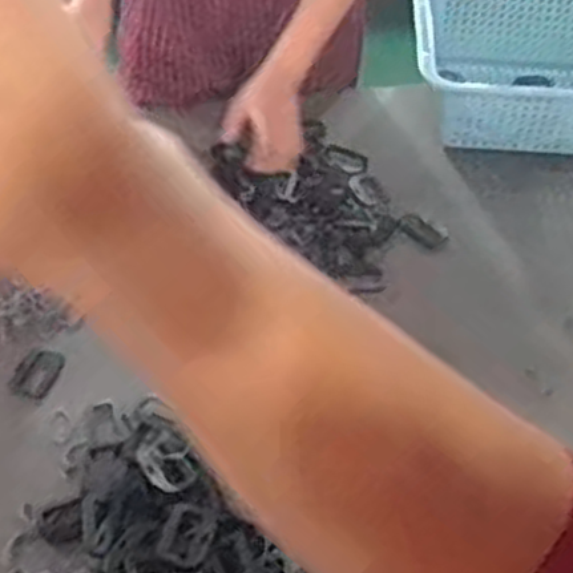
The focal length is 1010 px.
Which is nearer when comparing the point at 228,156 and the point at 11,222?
the point at 11,222

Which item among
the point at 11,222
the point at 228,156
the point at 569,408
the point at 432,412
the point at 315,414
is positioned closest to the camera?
the point at 11,222

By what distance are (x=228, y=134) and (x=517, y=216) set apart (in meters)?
0.37

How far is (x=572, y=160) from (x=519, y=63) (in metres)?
0.23

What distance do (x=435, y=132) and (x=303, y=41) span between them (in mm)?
218

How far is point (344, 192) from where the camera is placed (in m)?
1.24

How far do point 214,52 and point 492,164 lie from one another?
1.257 feet

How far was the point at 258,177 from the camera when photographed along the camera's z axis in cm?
122.9

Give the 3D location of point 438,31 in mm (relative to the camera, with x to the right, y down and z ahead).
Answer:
(221, -372, 1447)

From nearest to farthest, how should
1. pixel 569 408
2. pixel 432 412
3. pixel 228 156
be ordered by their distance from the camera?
pixel 432 412 → pixel 569 408 → pixel 228 156

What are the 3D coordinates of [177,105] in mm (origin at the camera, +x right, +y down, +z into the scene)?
(-146, -243, 1343)

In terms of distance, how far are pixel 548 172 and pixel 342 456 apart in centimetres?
108.0

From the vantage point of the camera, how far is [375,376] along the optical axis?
25.9cm

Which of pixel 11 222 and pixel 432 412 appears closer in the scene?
pixel 11 222

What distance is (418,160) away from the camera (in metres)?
1.29

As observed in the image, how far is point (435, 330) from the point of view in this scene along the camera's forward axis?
112.4cm

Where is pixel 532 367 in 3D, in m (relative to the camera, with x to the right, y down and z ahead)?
(0.259, 0.084, 1.082)

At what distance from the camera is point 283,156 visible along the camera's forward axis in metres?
1.24

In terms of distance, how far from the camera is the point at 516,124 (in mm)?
1299

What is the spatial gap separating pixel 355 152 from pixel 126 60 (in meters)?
0.33

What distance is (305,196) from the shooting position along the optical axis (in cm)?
121.4

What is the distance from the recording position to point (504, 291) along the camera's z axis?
116.3 centimetres
